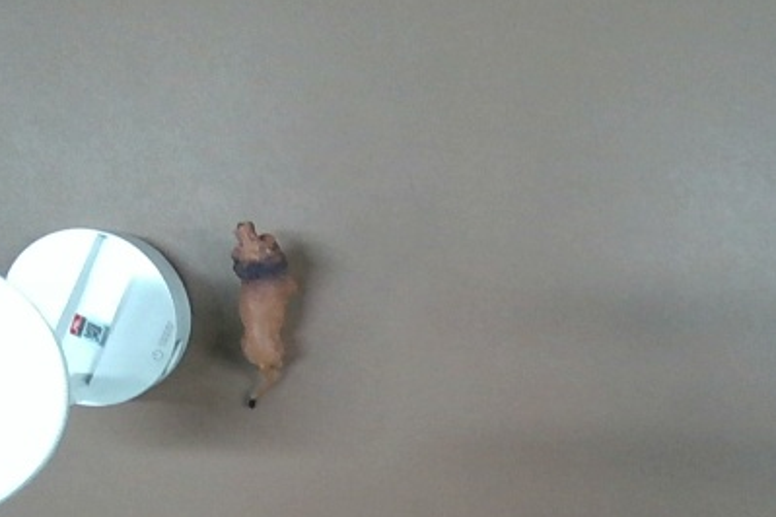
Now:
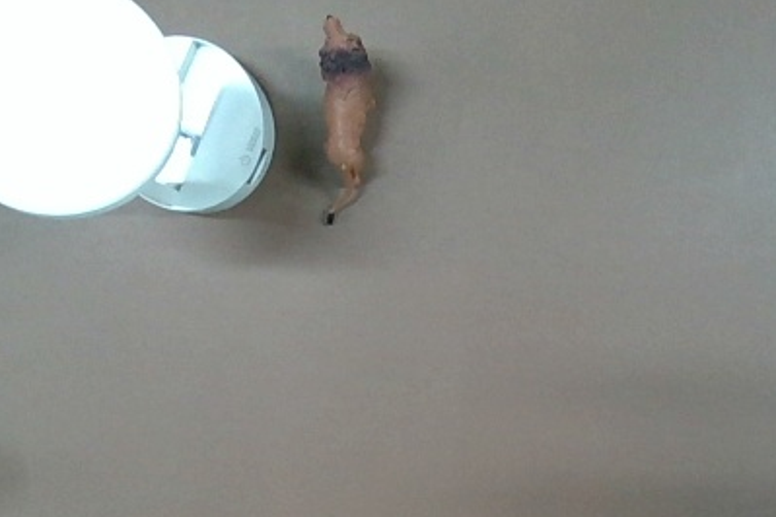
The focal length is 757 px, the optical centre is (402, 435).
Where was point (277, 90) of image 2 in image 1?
[192, 270]
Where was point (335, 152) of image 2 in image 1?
[252, 351]
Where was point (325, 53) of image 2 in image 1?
[238, 260]
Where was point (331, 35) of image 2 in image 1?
[243, 243]
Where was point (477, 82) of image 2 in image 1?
[403, 264]
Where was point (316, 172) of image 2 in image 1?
[235, 353]
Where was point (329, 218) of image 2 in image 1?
[251, 402]
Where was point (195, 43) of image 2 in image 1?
[100, 236]
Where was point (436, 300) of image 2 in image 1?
[365, 480]
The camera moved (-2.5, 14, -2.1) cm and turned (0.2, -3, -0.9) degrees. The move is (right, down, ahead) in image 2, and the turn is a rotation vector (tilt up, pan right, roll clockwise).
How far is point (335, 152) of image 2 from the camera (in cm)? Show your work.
Same point in image 1: (252, 351)
Lens distortion: small
With the camera's turn undone = (252, 351) rotated by (-0.2, 3, 0.9) degrees = (294, 352)
Disparity in y = 352 - 152 = 200 px
Pixels from centre = 352 - 435 = -83 px
Depth = (focal length · move down - pixels from centre · move ahead) / disparity = (757 · 14 - (-83) · (-2.1)) / 200 = (10598 - 174.3) / 200 = 10423.7 / 200 = 52.1 cm
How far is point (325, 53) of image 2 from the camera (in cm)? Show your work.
Same point in image 1: (238, 260)
Lens distortion: small
With the camera's turn undone = (238, 260) rotated by (-0.2, 3, 0.9) degrees = (282, 262)
Disparity in y = 262 - 53 = 209 px
Pixels from centre = 262 - 435 = -173 px
Depth = (focal length · move down - pixels from centre · move ahead) / disparity = (757 · 14 - (-173) · (-2.1)) / 209 = (10598 - 363.3) / 209 = 10234.7 / 209 = 49.0 cm
